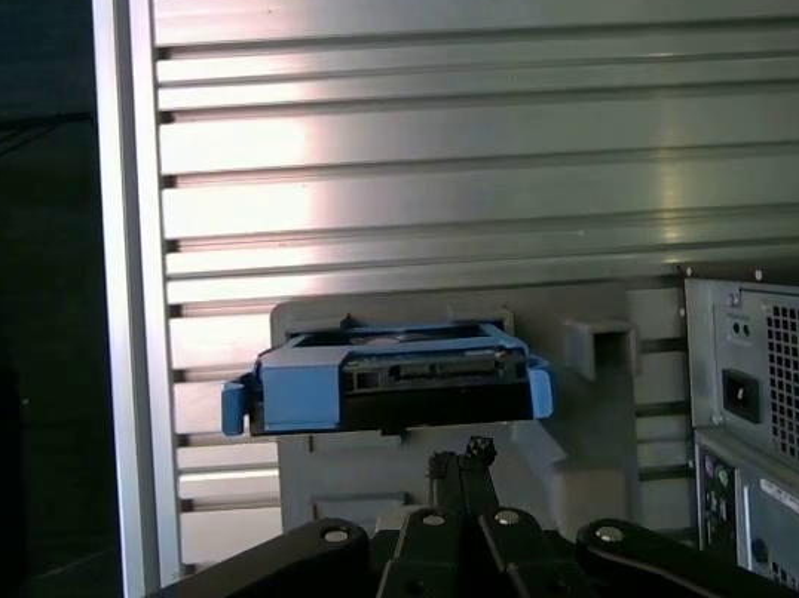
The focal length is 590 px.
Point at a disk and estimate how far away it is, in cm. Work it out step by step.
Pixel: (386, 383)
Opposite edges: (224, 386), (551, 374)
Apparent size = √((551 − 224)² + (386 − 374)²) = 327 px
Physical size ≈ 11.1 cm
Depth = focal length × physical size ÷ apparent size = 590 × 11.1 ÷ 327 = 20.0 cm
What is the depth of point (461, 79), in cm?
36.4
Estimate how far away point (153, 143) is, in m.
0.360
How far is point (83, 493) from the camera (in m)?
1.145
